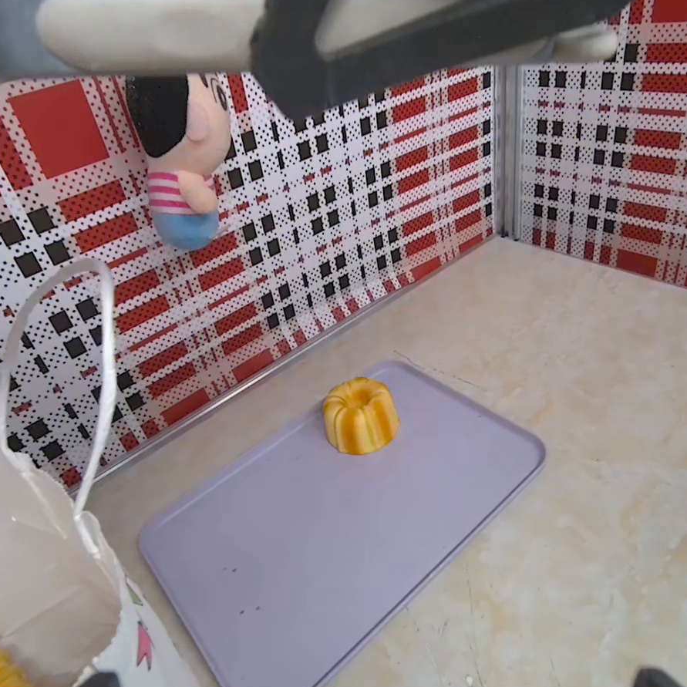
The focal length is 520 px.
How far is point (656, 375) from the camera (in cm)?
61.9
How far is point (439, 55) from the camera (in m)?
0.111
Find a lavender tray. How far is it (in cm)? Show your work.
Pixel: (299, 548)
Edge pixels: (196, 641), (455, 391)
Size in the image = sqrt((455 - 196)^2 + (641 - 391)^2) = 360 px
Physical size: about 38.0 cm
Distance from the camera = focal length * physical size / size in the image = 520 * 38.0 / 360 = 54.9 cm
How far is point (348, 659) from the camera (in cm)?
42.4
